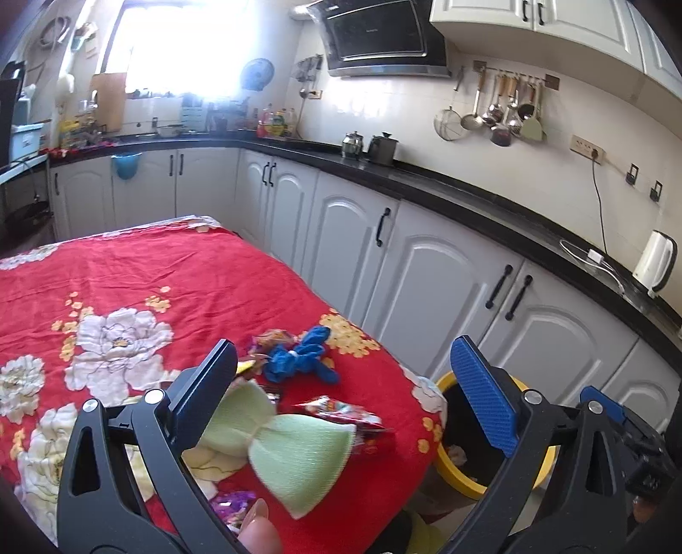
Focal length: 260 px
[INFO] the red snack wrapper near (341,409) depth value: 231 millimetres.
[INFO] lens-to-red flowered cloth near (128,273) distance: 361 millimetres.
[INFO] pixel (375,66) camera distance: 1173 millimetres.
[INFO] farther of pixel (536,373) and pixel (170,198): Pixel (170,198).
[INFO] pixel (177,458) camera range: 43 millimetres.
